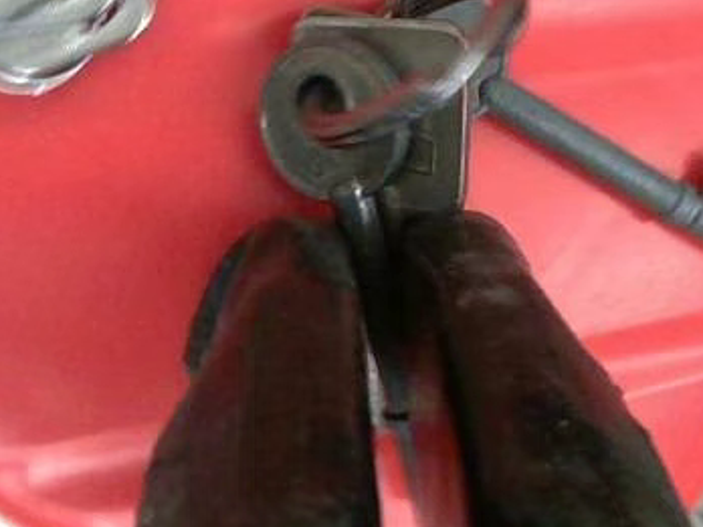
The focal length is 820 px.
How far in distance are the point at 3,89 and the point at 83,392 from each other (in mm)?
41

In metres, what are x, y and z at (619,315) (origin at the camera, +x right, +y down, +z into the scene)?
(0.041, 0.008, 0.126)

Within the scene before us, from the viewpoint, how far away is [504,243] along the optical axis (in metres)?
0.084

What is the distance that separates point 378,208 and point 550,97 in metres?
0.037

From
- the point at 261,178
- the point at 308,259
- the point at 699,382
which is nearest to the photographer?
the point at 308,259

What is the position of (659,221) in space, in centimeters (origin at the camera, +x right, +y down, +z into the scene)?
(4.6, -0.7, 12.3)

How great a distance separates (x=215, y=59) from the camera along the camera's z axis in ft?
0.327

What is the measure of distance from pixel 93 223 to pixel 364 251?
3.6cm

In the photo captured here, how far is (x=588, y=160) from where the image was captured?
11.4 centimetres

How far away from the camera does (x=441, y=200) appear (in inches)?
3.63

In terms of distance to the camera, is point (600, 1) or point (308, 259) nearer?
point (308, 259)

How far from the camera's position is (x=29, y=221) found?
0.098 metres

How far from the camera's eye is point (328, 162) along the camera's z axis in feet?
0.309

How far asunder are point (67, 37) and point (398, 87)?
0.038 meters

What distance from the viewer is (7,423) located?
10.6 cm

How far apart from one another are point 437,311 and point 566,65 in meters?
0.055

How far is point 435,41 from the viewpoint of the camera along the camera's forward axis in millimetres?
88

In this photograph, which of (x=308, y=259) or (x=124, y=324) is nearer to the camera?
(x=308, y=259)

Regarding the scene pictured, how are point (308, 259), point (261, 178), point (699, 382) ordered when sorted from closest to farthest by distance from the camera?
point (308, 259), point (261, 178), point (699, 382)

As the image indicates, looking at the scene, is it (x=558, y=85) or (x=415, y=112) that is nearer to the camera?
(x=415, y=112)

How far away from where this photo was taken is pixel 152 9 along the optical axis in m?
0.094

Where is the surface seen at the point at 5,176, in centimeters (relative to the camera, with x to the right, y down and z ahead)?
(-4.1, -1.0, 9.5)

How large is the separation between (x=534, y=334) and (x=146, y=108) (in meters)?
0.057
